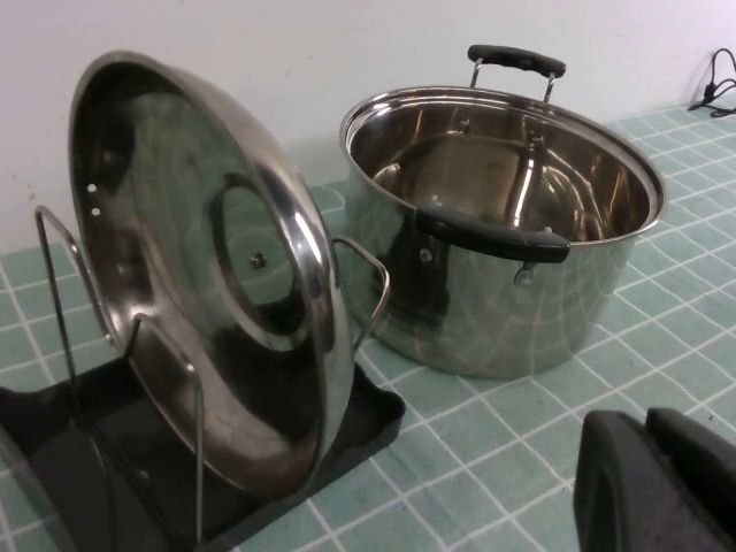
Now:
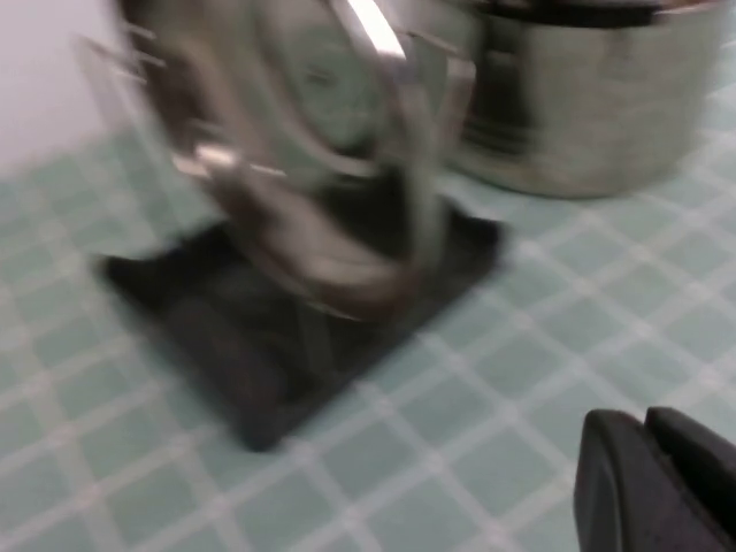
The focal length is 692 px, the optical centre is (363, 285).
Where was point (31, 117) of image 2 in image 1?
out of view
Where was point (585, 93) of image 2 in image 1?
[492, 295]
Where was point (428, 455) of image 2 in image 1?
out of view
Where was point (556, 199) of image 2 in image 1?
[456, 376]
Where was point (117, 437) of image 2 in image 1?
out of view
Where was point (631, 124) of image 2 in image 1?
[530, 328]
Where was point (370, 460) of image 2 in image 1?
out of view
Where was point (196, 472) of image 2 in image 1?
out of view
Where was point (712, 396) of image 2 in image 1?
out of view
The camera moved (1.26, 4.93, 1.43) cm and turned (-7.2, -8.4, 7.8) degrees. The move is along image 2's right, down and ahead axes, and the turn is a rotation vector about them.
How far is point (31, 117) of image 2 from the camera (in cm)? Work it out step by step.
In image 1: out of view, so can't triangulate
Depth by eye ≈ 54.3 cm
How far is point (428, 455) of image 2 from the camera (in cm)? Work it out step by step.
In image 1: out of view, so can't triangulate
Depth by eye ≈ 36.1 cm
